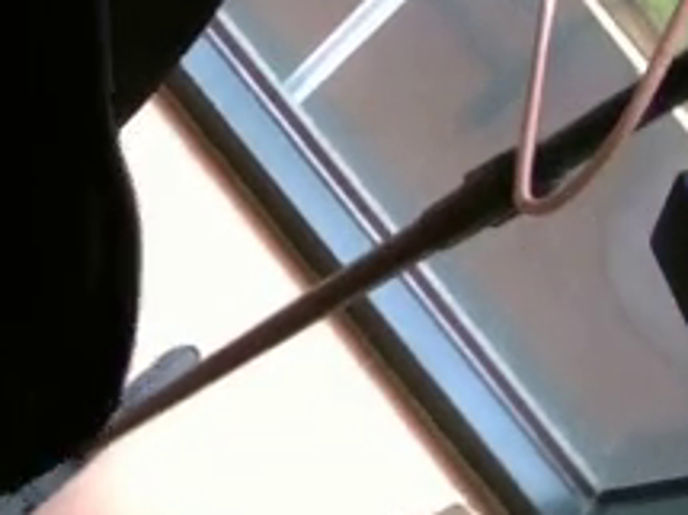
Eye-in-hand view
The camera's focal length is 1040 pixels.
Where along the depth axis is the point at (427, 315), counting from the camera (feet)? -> 5.0 ft
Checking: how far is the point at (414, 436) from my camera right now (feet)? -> 4.9 ft
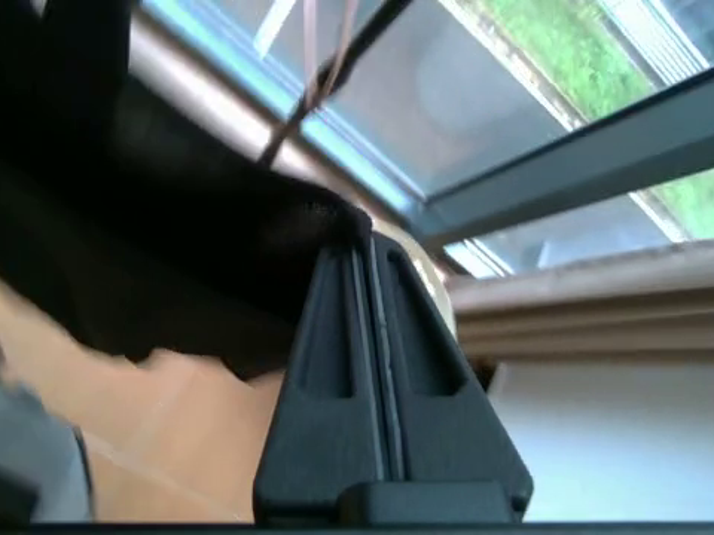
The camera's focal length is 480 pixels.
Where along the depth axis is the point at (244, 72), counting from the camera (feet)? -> 4.6 ft
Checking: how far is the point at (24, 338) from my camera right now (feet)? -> 3.5 ft
